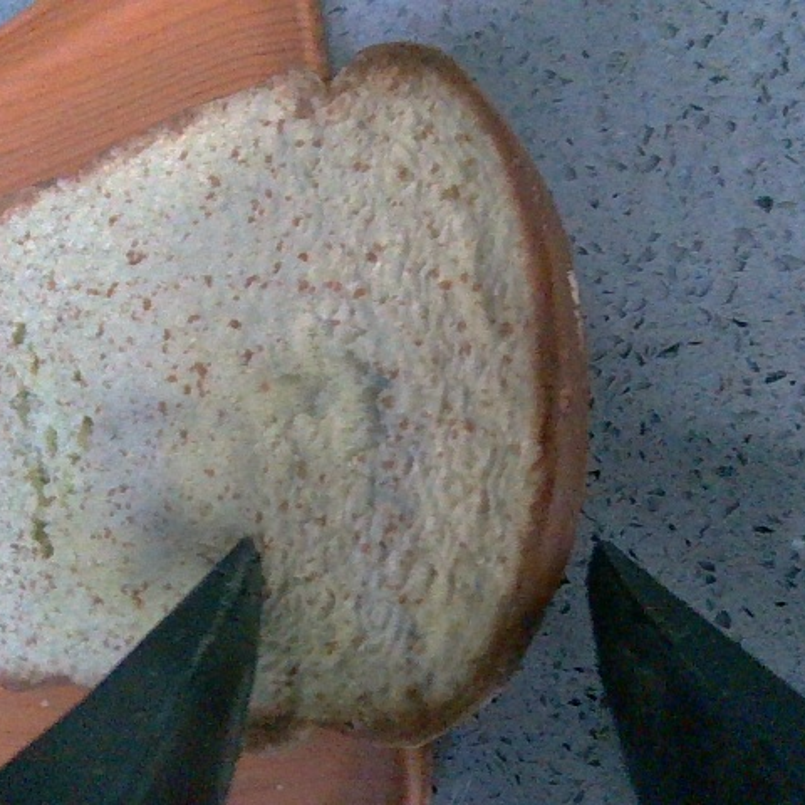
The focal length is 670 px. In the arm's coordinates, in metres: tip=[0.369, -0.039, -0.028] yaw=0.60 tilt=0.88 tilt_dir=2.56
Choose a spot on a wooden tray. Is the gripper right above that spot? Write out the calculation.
Wooden tray: pixel (76, 76)
Where the gripper would land: (425, 560)
Error right in the picture ≈ -0.106 m
Error up in the picture ≈ 0.134 m
Picture right, in the arm's axes = (cos(yaw), sin(yaw)) = (cos(0.60), sin(0.60)) = (0.825, 0.565)
Picture up, in the arm's axes = (-sin(yaw), cos(yaw)) = (-0.565, 0.825)
Move = error right * picture right + error up * picture up = -0.106 * (0.825, 0.565) + 0.134 * (-0.565, 0.825) = (-0.163, 0.051) m
Goal = tip + move = (0.369, -0.039) + (-0.163, 0.051) = (0.206, 0.012) m
Distance to move = sqrt((-0.163)^2 + 0.051^2) = 0.171 m
Lined up (within 0.02 m)? 0.171 >= 0.02, so no
